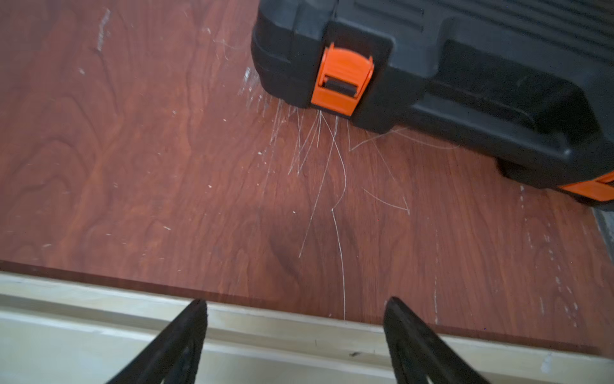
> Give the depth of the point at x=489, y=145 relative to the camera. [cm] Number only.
16.6
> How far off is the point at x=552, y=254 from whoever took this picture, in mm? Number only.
187
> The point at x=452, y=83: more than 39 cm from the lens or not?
no
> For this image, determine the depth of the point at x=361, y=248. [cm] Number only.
16.7
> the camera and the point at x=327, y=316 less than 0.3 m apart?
yes
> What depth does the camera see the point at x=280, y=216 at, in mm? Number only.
167
